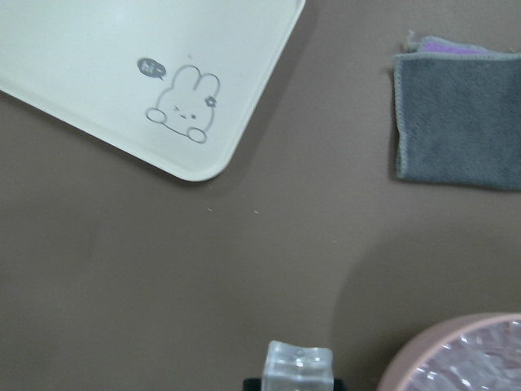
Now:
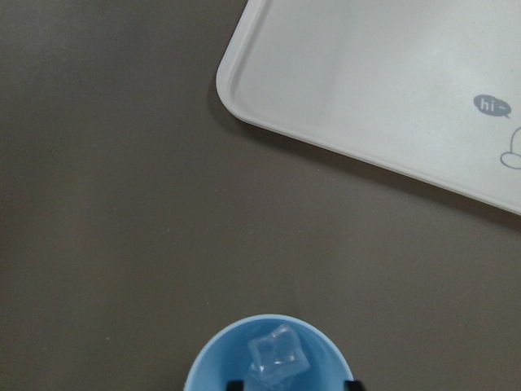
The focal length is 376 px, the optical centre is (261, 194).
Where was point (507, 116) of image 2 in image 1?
[161, 78]
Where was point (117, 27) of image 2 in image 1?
out of view
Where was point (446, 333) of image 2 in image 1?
[76, 240]
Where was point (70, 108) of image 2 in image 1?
out of view
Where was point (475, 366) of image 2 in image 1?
[92, 265]
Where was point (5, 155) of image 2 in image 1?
out of view
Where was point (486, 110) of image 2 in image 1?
[146, 71]
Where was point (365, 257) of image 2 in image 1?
[28, 181]
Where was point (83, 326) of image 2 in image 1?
out of view
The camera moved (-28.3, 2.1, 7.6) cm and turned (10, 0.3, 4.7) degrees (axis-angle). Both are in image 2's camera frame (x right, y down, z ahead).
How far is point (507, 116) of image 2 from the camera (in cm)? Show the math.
Match in image 1: (161, 78)
Lens distortion: small
With the camera's turn undone = (161, 78) rotated by (-10, -0.3, -4.7) degrees = (156, 155)
Disparity in x = 156 - 507 = -351 px
Pixels from centre = 156 - 261 = -105 px
Depth = (focal length · move right - pixels from centre · move ahead) / disparity = (376 · (-28.3) - (-105) · 7.6) / (-351) = (-10640.8 - (-798)) / (-351) = -9842.8 / (-351) = 28.0 cm
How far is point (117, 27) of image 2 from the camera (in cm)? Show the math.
Match in image 1: out of view, so can't triangulate
Depth by eye ≈ 30.3 cm
